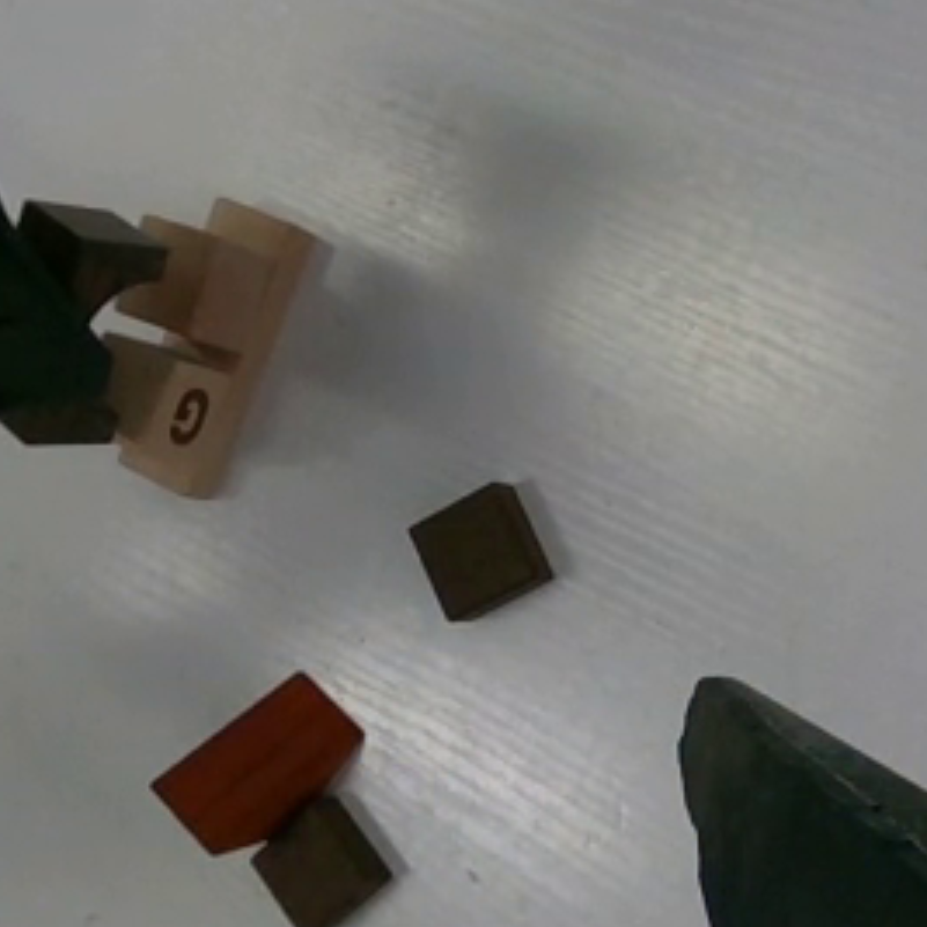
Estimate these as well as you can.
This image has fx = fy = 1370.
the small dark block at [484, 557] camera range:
37.6 centimetres
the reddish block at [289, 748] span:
5.7 centimetres
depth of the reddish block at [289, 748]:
40.1 centimetres
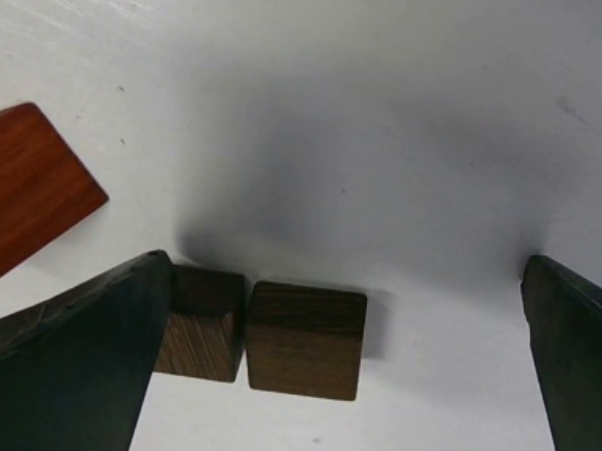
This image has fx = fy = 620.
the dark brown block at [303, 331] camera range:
15.3 centimetres
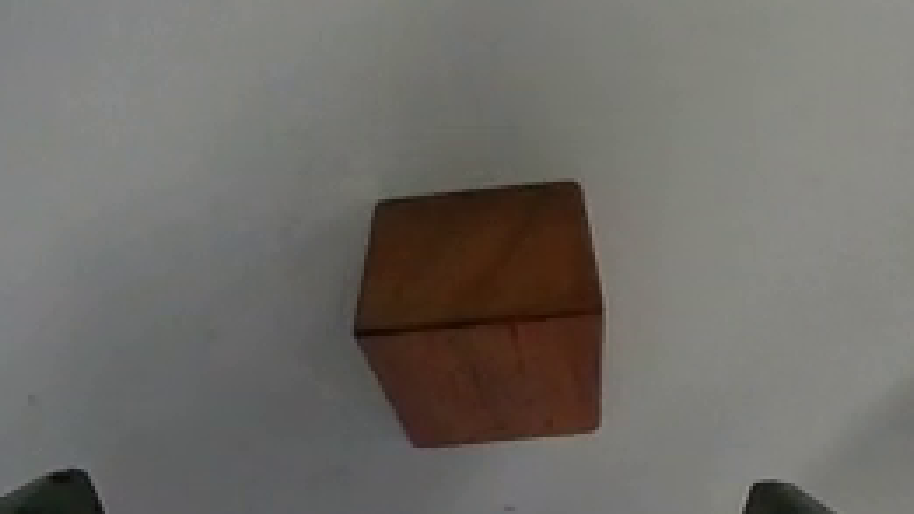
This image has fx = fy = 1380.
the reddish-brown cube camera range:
16.4 centimetres
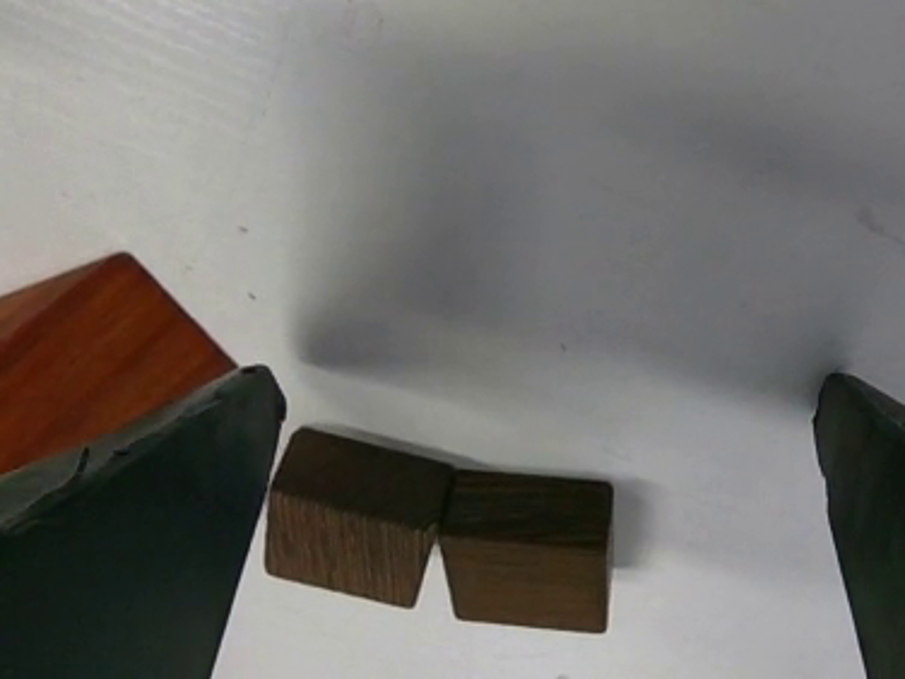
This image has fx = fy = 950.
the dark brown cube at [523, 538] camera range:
16.6 centimetres
